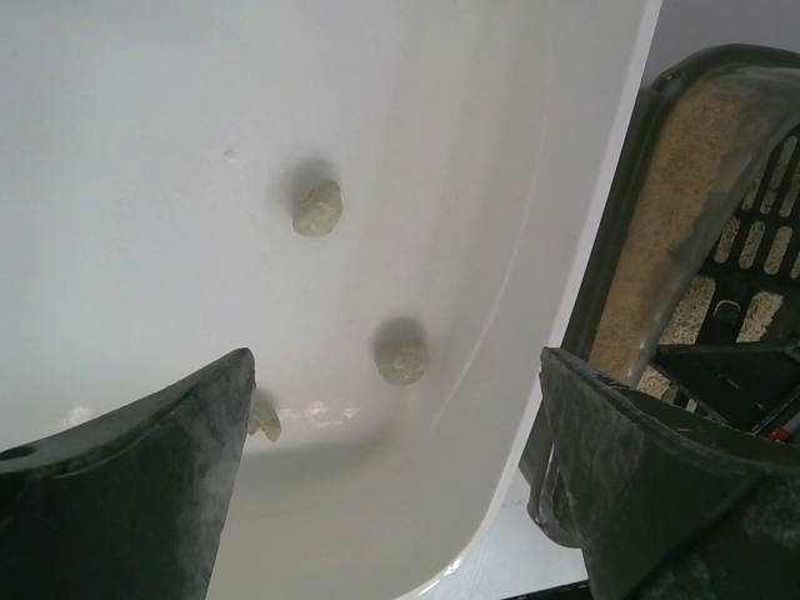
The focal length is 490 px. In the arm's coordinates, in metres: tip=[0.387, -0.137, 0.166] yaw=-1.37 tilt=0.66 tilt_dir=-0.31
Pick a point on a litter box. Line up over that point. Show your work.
Litter box: at (625, 250)
Where the gripper would land: (307, 260)
Error right in the picture ≈ 0.174 m
Error up in the picture ≈ 0.003 m
Picture right, in the arm's axes = (cos(yaw), sin(yaw)) = (cos(-1.37), sin(-1.37)) = (0.199, -0.980)
Picture up, in the arm's axes = (-sin(yaw), cos(yaw)) = (0.980, 0.199)
Move = error right × picture right + error up × picture up = 0.174 × (0.199, -0.980) + 0.003 × (0.980, 0.199) = (0.038, -0.170) m
Target = tip + move = (0.387, -0.137) + (0.038, -0.170) = (0.425, -0.307) m
Distance to move = √(0.038² + (-0.170)²) = 0.174 m
Already lined up (within 0.02 m)? 0.174 ≥ 0.02, so no
